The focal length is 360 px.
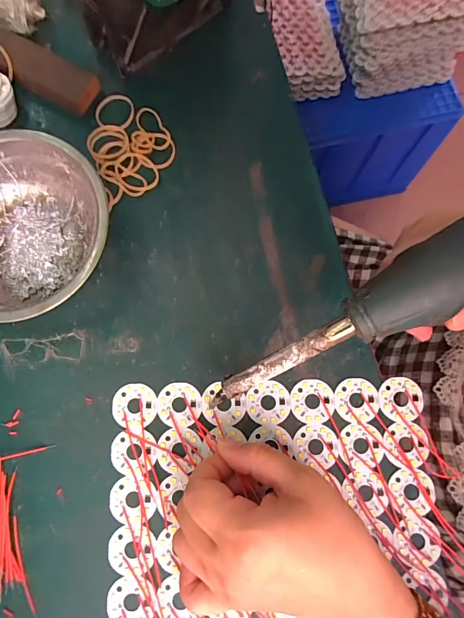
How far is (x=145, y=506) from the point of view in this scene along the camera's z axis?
221mm

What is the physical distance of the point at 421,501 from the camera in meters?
0.231

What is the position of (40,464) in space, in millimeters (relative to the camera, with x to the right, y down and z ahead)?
(-129, 106, 228)

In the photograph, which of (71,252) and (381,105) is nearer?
(71,252)

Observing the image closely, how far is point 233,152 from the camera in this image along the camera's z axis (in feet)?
1.014

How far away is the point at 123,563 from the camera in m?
0.211

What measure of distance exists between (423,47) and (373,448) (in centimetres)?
91.3

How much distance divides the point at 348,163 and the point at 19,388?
0.962 meters

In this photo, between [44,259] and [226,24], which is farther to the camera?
[226,24]

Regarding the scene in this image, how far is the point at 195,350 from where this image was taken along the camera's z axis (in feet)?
0.846

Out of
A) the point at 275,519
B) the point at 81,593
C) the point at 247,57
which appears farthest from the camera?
the point at 247,57

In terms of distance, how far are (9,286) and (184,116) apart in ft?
0.623

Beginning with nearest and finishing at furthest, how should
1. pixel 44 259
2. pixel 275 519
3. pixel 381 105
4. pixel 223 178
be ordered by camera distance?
pixel 275 519 < pixel 44 259 < pixel 223 178 < pixel 381 105

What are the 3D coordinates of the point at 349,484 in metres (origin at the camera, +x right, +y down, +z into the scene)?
(0.078, 0.119, 0.232)

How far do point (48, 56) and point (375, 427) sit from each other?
373 millimetres

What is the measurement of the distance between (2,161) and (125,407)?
0.192 metres

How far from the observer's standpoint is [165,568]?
0.690 feet

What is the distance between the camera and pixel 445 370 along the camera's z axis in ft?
0.986

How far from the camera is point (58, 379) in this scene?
0.246m

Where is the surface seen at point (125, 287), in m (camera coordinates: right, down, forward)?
(-0.080, -0.013, 0.270)

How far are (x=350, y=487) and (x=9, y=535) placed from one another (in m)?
0.225

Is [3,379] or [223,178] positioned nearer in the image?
[3,379]

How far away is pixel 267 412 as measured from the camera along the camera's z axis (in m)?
0.245
